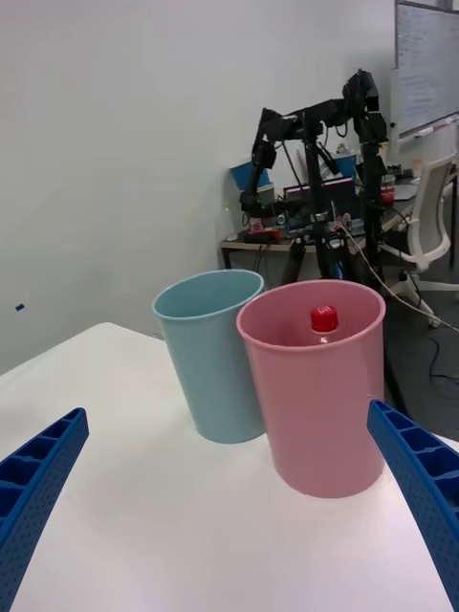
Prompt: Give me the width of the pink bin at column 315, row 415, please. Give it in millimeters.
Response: 140 millimeters.

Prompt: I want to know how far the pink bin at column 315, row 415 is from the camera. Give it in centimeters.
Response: 39.6 centimeters.

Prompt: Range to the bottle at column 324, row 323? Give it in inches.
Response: 17.4 inches.

